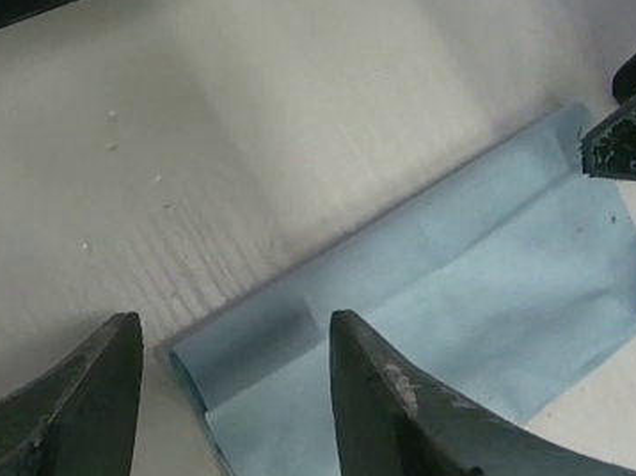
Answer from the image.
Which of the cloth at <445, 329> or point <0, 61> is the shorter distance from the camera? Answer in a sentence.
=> It looks like point <0, 61> is nearer.
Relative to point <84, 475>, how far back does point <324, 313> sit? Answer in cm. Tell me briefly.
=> 7.9 cm farther.
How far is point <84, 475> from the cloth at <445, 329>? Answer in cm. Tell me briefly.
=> About 11.3 cm.
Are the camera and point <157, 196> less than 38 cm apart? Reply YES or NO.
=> YES.
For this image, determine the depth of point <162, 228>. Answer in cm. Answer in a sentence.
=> The camera is 15.4 cm from point <162, 228>.
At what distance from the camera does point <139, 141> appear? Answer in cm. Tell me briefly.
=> Somewhere near 15.3 cm.
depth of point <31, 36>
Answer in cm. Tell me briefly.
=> Approximately 14.5 cm.
